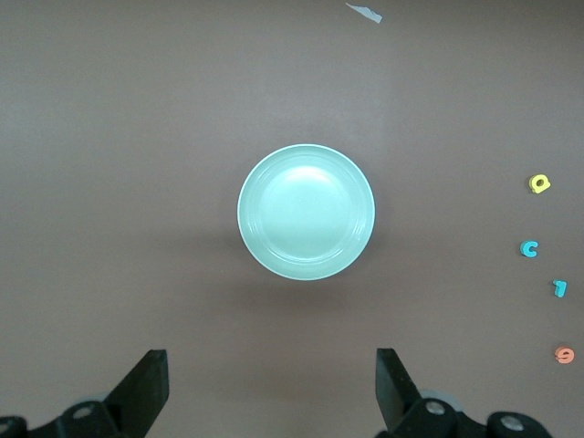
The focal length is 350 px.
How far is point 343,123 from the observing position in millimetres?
516

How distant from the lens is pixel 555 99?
508 mm

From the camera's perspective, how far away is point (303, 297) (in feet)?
1.815

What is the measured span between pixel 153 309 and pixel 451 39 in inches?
23.62

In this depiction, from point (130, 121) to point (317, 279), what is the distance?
364 millimetres

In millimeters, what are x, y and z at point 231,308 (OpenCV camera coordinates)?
(-100, 135, 557)

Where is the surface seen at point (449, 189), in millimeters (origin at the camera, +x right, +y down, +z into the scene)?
(232, -50, 528)

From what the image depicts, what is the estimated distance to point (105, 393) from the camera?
1.901 feet

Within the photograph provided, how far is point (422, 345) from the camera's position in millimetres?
563

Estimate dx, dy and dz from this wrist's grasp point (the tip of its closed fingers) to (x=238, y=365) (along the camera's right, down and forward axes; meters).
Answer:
(-0.081, 0.168, 0.406)

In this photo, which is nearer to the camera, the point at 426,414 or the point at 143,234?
the point at 426,414

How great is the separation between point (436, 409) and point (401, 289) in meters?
0.468

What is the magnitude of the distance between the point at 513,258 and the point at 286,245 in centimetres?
35.2

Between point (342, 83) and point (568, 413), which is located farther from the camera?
point (568, 413)

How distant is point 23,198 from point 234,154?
33.0 cm

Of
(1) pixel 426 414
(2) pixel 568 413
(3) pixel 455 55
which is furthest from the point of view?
(2) pixel 568 413

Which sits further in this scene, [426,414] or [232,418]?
[232,418]

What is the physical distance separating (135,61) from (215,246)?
0.292 meters

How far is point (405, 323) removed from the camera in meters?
0.558

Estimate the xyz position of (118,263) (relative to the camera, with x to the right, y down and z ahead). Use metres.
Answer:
(-0.275, 0.063, 0.548)

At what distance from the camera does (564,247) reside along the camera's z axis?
0.540 meters

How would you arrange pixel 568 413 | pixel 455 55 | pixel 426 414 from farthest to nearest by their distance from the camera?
1. pixel 568 413
2. pixel 455 55
3. pixel 426 414

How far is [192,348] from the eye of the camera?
1.860 ft

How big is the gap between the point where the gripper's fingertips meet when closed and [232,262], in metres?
0.392

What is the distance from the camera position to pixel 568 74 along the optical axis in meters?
0.503

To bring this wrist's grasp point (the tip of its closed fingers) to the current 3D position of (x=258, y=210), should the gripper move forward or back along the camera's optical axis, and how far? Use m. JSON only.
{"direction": "forward", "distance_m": 0.362}

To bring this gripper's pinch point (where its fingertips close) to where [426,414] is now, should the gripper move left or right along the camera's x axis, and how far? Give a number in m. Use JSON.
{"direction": "right", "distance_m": 0.048}
